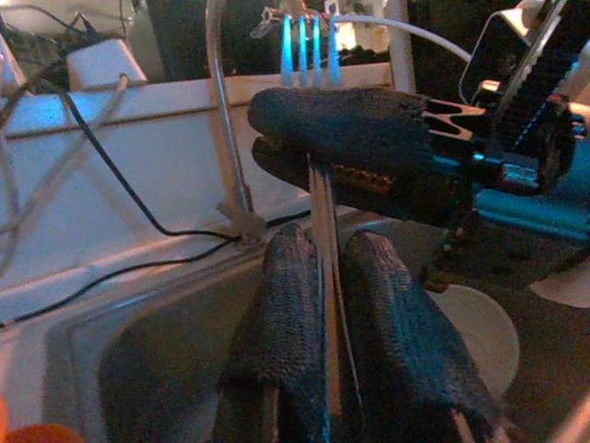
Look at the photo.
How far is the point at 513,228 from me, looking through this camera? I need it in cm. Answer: 9.9 centimeters.
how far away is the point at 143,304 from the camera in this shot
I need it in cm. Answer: That's 41.5 centimeters.
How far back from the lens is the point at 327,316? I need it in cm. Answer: Around 7.9 centimeters.
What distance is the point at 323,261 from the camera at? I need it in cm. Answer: About 9.0 centimeters from the camera.
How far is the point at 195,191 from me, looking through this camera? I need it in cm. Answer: I'd estimate 51.9 centimeters.
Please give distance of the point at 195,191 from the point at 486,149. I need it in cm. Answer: It's about 45.8 centimeters.
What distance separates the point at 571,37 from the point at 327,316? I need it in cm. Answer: 9.0 centimeters
